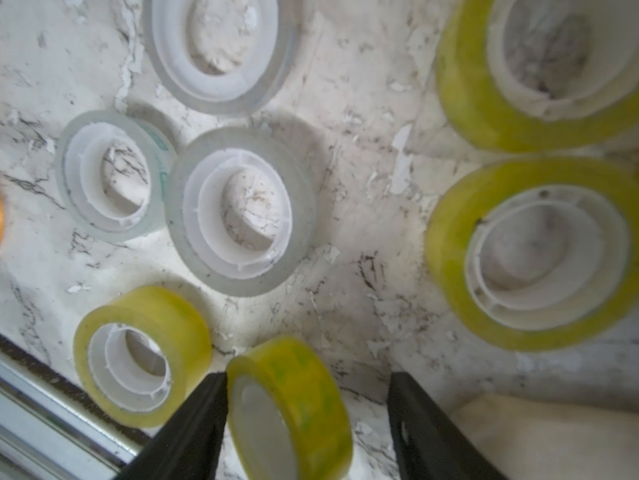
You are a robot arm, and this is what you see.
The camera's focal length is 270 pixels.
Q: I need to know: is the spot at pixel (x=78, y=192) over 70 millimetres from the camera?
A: yes
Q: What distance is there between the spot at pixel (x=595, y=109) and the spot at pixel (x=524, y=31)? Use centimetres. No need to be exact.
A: ~3 centimetres
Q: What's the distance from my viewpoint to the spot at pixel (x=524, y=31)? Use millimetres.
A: ~77 millimetres
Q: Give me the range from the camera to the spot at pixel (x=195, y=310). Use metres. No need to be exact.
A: ~0.11 metres
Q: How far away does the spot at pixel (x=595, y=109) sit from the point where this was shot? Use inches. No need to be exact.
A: ~3 inches
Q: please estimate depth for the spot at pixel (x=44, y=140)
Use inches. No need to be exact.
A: ~4 inches
